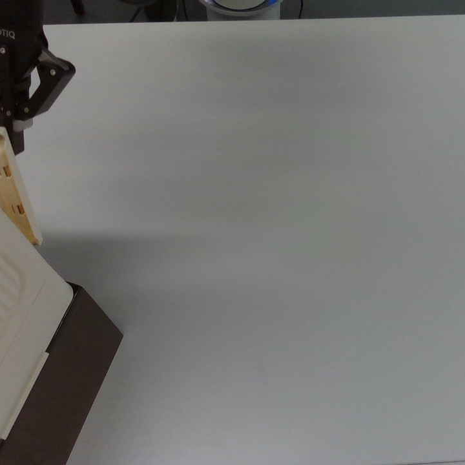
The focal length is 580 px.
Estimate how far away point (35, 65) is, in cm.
52.3
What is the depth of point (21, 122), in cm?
54.1
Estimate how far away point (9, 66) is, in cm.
50.5
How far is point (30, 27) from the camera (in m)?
0.495
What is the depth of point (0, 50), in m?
0.497
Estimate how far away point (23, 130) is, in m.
0.548
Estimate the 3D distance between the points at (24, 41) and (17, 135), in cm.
9.1
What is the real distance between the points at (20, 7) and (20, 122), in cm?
10.8
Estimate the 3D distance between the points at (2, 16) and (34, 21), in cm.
2.8
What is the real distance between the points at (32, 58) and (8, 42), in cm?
2.3
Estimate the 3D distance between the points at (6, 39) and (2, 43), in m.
0.007
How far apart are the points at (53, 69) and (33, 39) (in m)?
0.029
